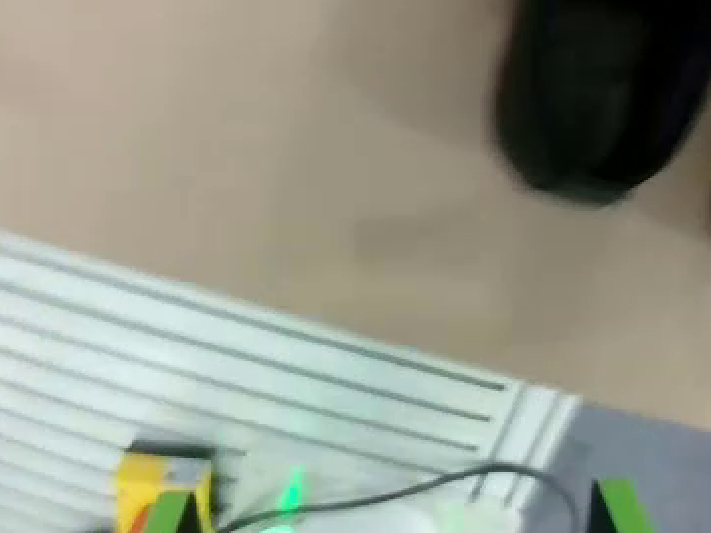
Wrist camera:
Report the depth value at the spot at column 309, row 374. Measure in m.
I'd estimate 0.539 m.
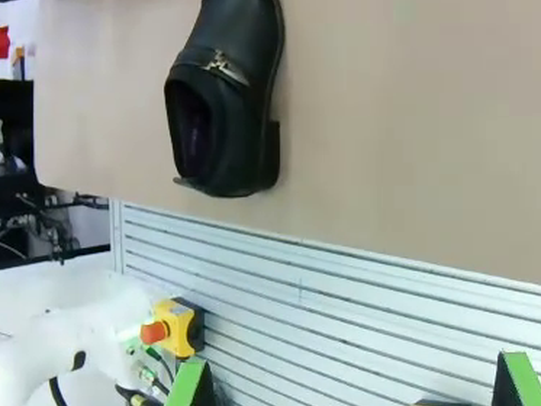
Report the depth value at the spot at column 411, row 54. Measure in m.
I'd estimate 0.423 m.
